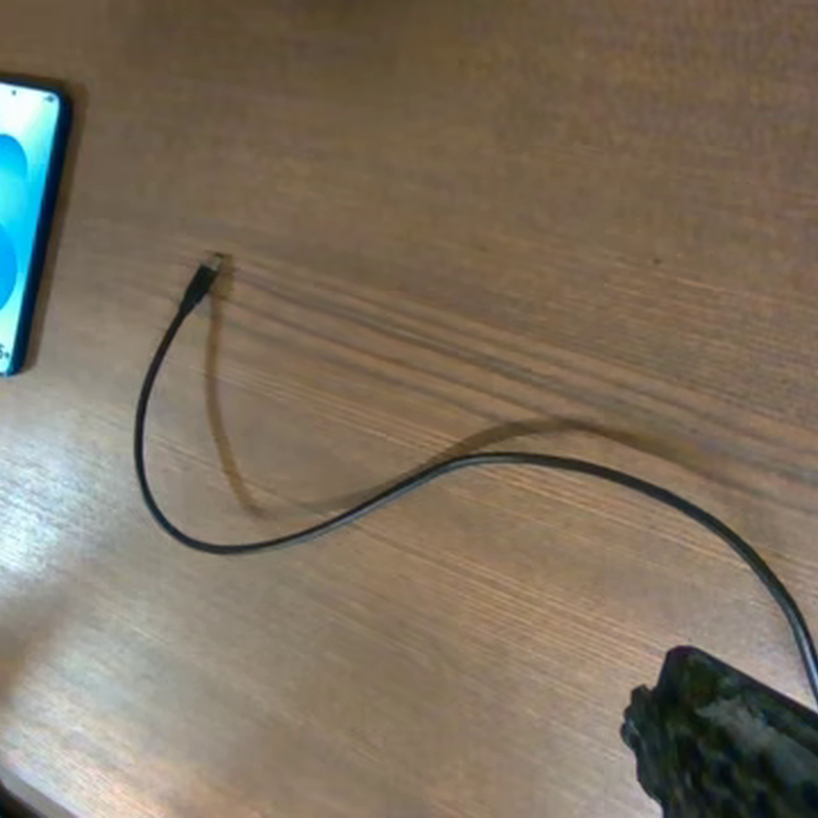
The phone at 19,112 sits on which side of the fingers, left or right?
Pretty sure it's left.
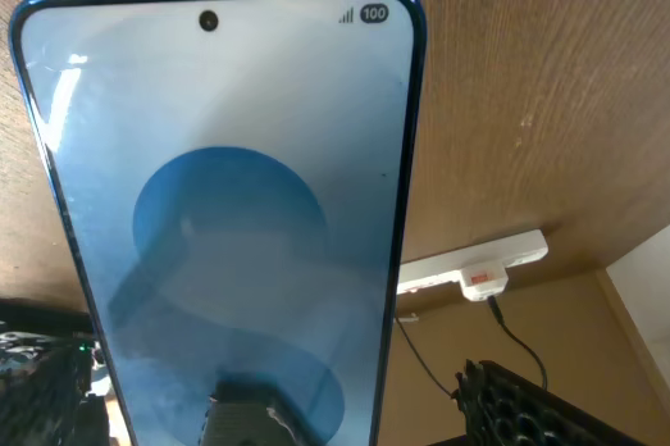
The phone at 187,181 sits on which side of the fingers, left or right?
Pretty sure it's left.
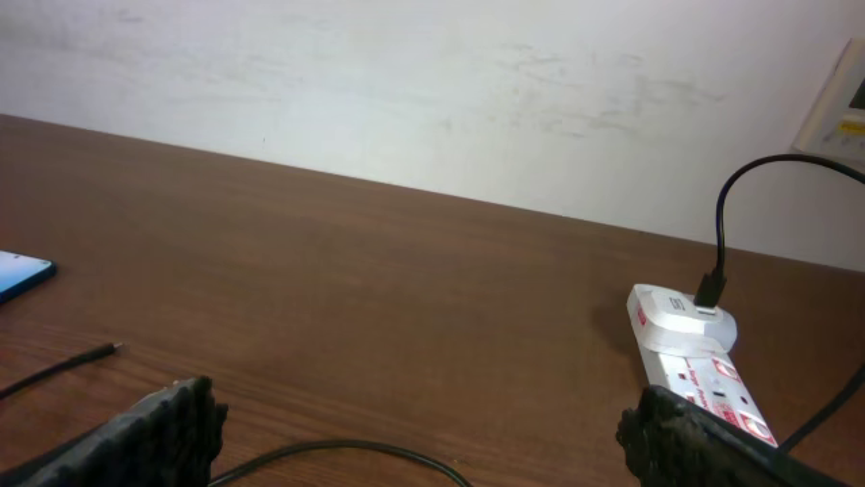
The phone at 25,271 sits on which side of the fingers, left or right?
Pretty sure it's left.
